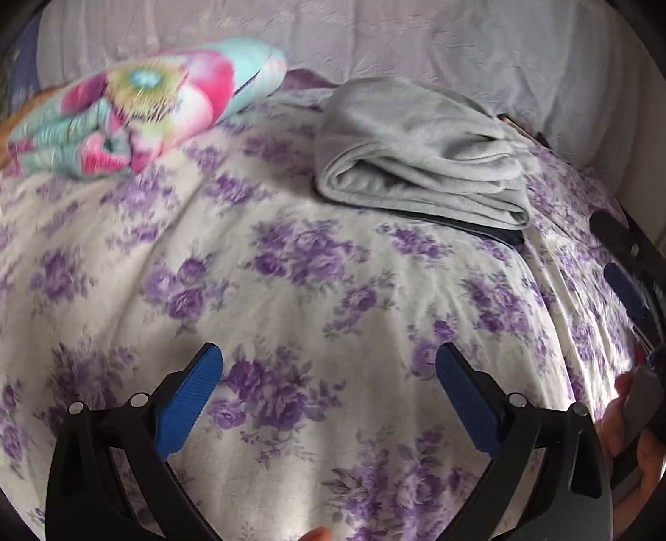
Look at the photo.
**Question:** i need the depth for the dark garment at pixel (492, 232)
(in m) Just the number.
**Answer:** 0.255

**Question:** farther from camera: the bedspread at pixel (288, 267) than the spot at (178, 462)? Yes or no?
**Answer:** Yes

**Question:** the spot at (523, 119) or the spot at (228, 470) nearer to camera
**Answer:** spot at (228, 470)

**Question:** What's nearer the camera in this picture, the spot at (124, 175) or the spot at (511, 253)?
**Answer:** spot at (124, 175)

**Question:** So how far away from us is the spot at (289, 205) in this picture (m)? Just the number.
**Answer:** 0.208

**Question:** What's the distance between the bedspread at pixel (288, 267) and the spot at (124, 175) (m)? Just the number.
**Answer:** 0.182

